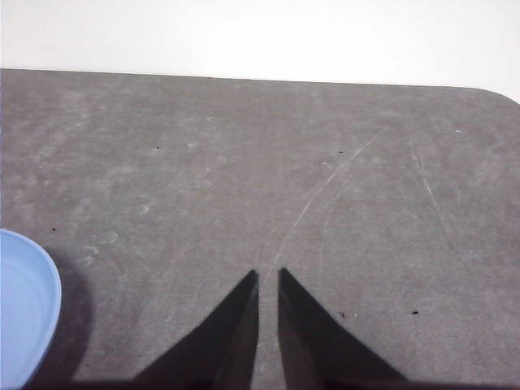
Question: Give me the side offset to the blue plate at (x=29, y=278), measured from the fingertips.
A: 16.1 cm left B: 16.1 cm right
Answer: A

Question: How far in front of the tool tip does the blue plate sit along the gripper's axis, ignoring sideways offset?
A: 6.8 cm B: 10.8 cm C: 4.2 cm D: 2.7 cm
Answer: B

